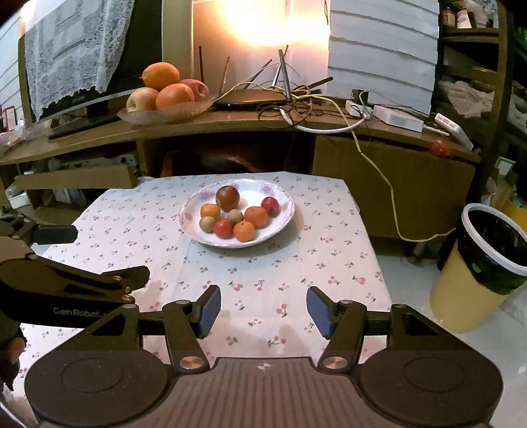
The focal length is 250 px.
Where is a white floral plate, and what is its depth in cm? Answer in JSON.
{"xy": [253, 191], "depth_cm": 43.0}
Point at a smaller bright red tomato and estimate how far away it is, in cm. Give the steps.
Position in the image: (269, 204)
Endpoints: (264, 198), (278, 214)
Span in the image = √((278 - 264)² + (214 - 198)²) = 21 px
True span ≈ 3.3 cm
Depth = focal length × true span / span in the image = 250 × 3.3 / 21 = 39.3 cm
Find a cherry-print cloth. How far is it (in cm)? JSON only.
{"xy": [324, 250], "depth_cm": 33.5}
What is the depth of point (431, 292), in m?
0.57
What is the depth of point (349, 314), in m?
0.08
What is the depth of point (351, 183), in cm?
50.3
